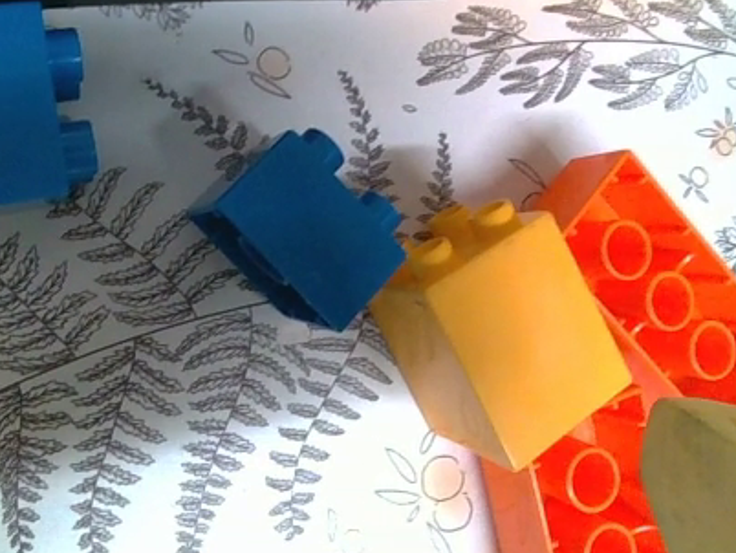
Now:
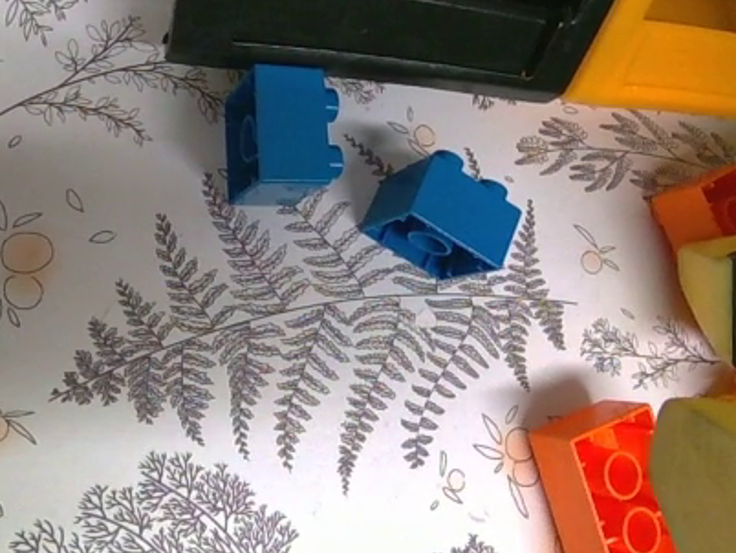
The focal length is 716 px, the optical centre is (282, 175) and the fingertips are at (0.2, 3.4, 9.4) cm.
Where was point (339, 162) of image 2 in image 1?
[86, 152]
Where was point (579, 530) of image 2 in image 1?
out of view
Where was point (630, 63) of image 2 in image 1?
out of view
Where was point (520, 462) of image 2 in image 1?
[444, 501]
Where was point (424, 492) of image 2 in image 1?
out of view
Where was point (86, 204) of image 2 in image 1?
out of view
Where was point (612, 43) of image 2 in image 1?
out of view
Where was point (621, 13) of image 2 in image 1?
out of view
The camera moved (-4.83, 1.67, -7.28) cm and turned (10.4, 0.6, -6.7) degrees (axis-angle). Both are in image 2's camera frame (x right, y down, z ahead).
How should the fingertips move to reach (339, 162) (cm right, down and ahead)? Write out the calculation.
Match in image 1: (86, 152)
Lens distortion: small
Without the rotation = (86, 152) rotated by (-10.4, -0.6, 6.7) degrees = (73, 259)
Parallax in x = 73 − 339 = -266 px
Pixels from centre = 73 − 282 = -209 px
Depth = (focal length × move right − pixels from centre × move ahead) / parallax = (716 × (-4.83) − (-209) × (-7.28)) / (-266) = (-3458.28 − 1521.52) / (-266) = -4979.8 / (-266) = 18.7 cm
Right of the camera = (x − centre x) × depth / focal length = (339 − 282) × 18.7 / 716 = 1.5 cm
Down from the camera = (y − centre y) × depth / focal length = (162 − 175) × 18.7 / 716 = -0.3 cm
Offset = (right, down, depth) − fingertips = (1.5, -0.3, 18.7) − (0.2, 3.4, 9.4) = (1.3, -3.7, 9.3) cm
Between the fingers? no
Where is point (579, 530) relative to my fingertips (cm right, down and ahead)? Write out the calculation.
Match in image 1: out of view, so can't triangulate
Estimated depth ≈ 20.4 cm
Right of the camera ≈ 8.6 cm
Down from the camera ≈ 10.2 cm
Offset = (right, down, depth) − fingertips = (8.6, 10.2, 20.4) − (0.2, 3.4, 9.4) = (8.4, 6.8, 11.0) cm
Between the fingers? no
